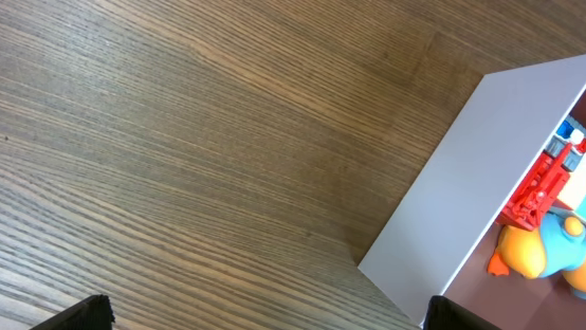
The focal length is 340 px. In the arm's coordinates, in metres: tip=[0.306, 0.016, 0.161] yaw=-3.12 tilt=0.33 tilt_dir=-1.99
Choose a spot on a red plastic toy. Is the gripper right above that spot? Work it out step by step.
Red plastic toy: at (529, 204)
Where the gripper would land: (236, 199)
Gap right in the image ≈ 0.189 m
Gap up in the image ≈ 0.006 m
Image right, in the arm's axes = (cos(yaw), sin(yaw)) = (cos(-3.12), sin(-3.12)) = (-1.000, -0.022)
Image up, in the arm's axes = (-sin(yaw), cos(yaw)) = (0.022, -1.000)
Move = gap right × image right + gap up × image up = 0.189 × (-1.000, -0.022) + 0.006 × (0.022, -1.000) = (-0.189, -0.010) m
Target = tip + move = (0.306, 0.016) + (-0.189, -0.010) = (0.117, 0.006) m
Distance to move = √((-0.189)² + (-0.010)²) = 0.189 m
Lined up (within 0.02 m)? 0.189 ≥ 0.02, so no
